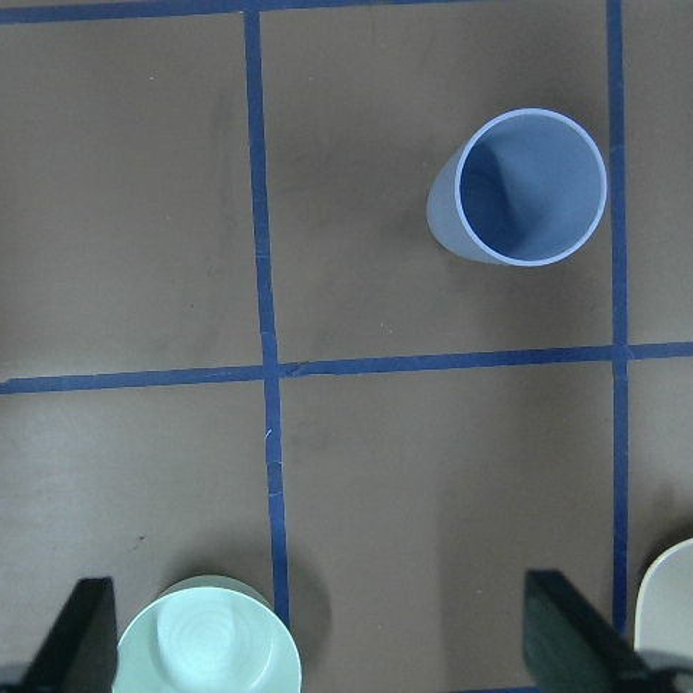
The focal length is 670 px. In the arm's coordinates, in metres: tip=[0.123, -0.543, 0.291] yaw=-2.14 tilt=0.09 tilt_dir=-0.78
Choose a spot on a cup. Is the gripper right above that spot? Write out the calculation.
Cup: at (517, 201)
Spot straight below the gripper: (277, 424)
Gap right in the picture ≈ 0.154 m
Gap up in the picture ≈ 0.141 m
Picture right, in the arm's axes = (cos(yaw), sin(yaw)) = (cos(-2.14), sin(-2.14)) = (-0.539, -0.842)
Picture up, in the arm's axes = (-sin(yaw), cos(yaw)) = (0.842, -0.539)
Move = gap right × picture right + gap up × picture up = 0.154 × (-0.539, -0.842) + 0.141 × (0.842, -0.539) = (0.036, -0.206) m
New position = tip + move = (0.123, -0.543) + (0.036, -0.206) = (0.159, -0.749) m
Distance to move = √(0.036² + (-0.206)²) = 0.209 m
Lined up (within 0.02 m)? 0.209 ≥ 0.02, so no
